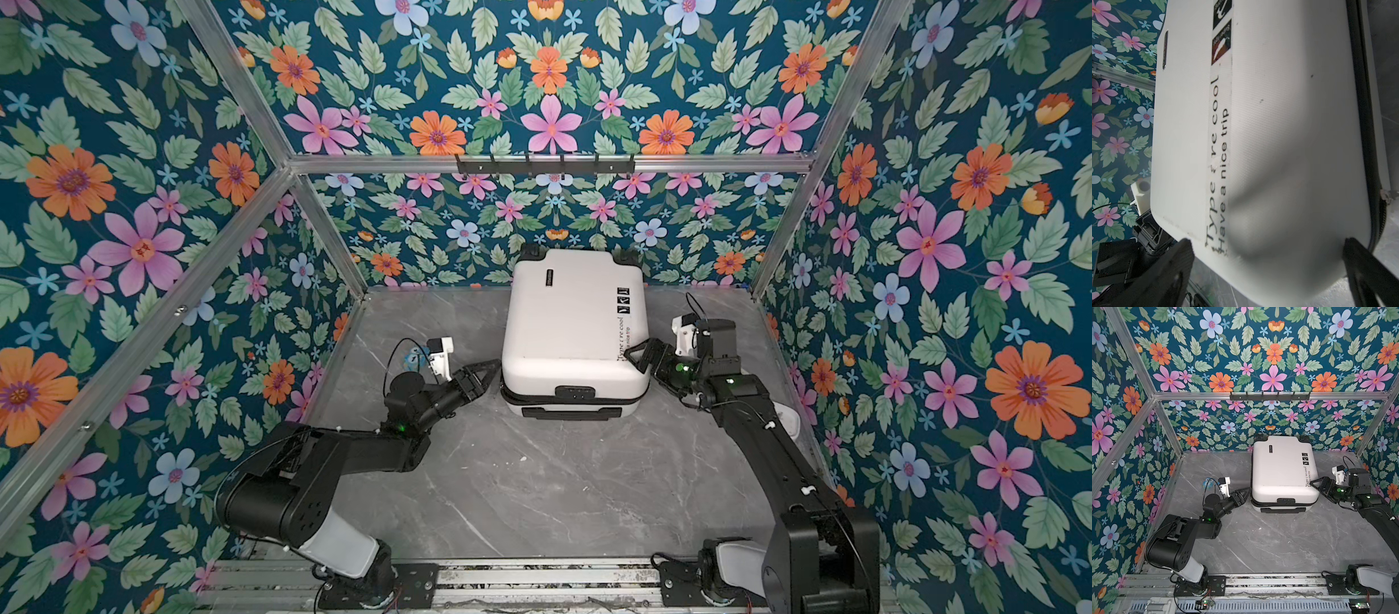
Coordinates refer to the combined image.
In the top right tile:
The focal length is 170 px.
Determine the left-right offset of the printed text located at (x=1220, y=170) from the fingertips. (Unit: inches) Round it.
Left by 1in
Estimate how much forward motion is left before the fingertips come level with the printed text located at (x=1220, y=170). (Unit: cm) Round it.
Approx. 3cm
